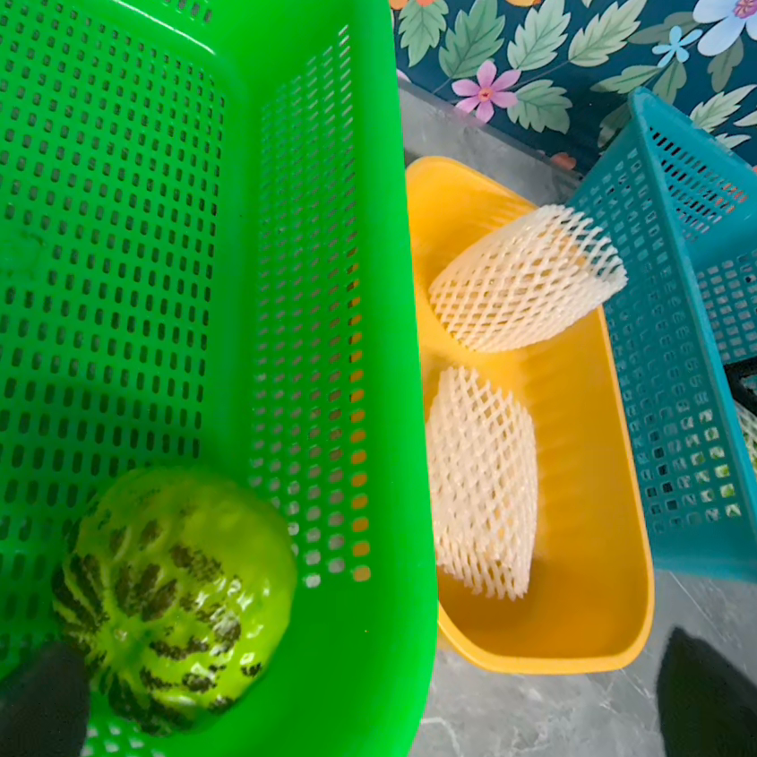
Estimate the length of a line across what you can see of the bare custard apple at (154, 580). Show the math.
True span ≈ 6.9 cm
Edge pixels: (78, 525), (269, 663)
Span in pixels = √((269 − 78)² + (663 − 525)²) = 236 px
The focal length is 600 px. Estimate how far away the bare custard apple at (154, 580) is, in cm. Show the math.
Depth = focal length × true span ÷ span in pixels = 600 × 6.9 ÷ 236 = 17.5 cm
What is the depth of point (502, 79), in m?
0.505
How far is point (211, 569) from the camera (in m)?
0.172
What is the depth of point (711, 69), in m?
0.514
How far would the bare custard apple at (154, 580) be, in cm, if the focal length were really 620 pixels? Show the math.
Depth = focal length × true span ÷ span in pixels = 620 × 6.9 ÷ 236 = 18.1 cm
